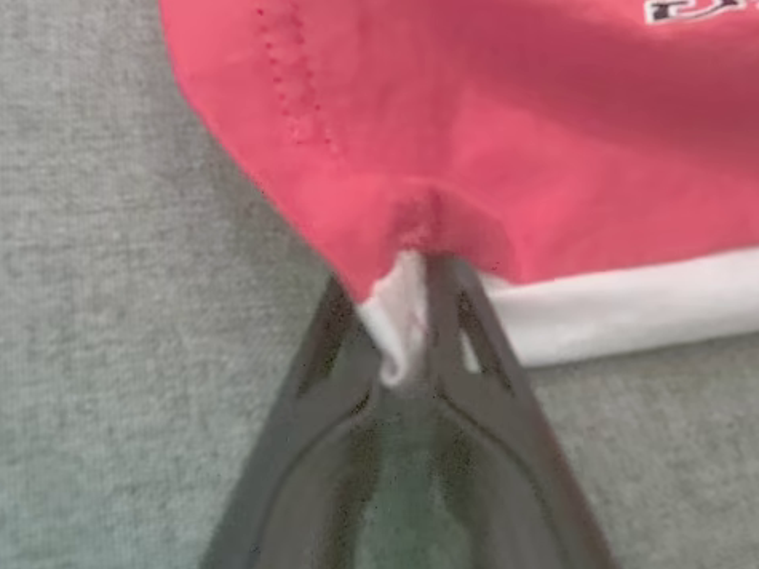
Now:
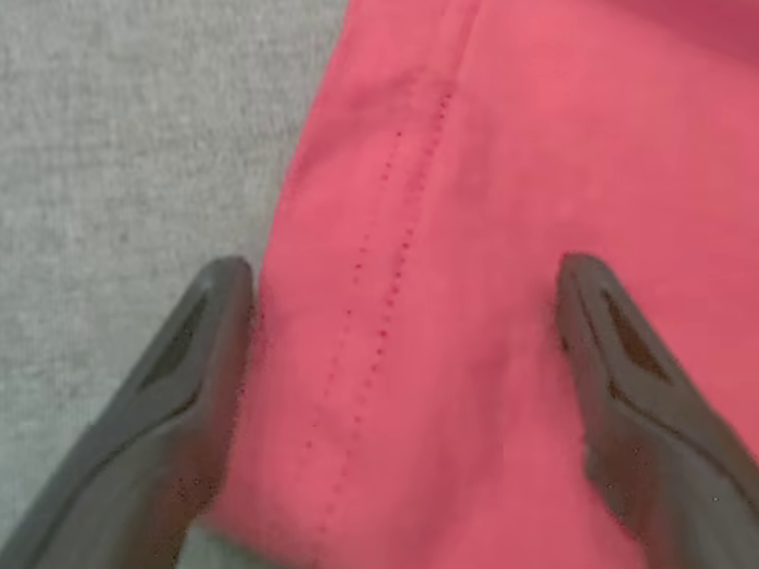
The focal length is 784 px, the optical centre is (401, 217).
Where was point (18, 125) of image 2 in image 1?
out of view
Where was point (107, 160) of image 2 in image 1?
out of view
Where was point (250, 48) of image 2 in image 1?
out of view
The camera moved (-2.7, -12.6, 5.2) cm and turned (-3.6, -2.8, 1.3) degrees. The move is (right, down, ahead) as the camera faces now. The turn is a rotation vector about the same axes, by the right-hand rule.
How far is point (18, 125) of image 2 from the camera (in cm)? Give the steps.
Match in image 1: out of view, so can't triangulate
Depth by eye ≈ 12.2 cm
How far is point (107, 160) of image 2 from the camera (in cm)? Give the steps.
Match in image 1: out of view, so can't triangulate
Depth by eye ≈ 12.1 cm
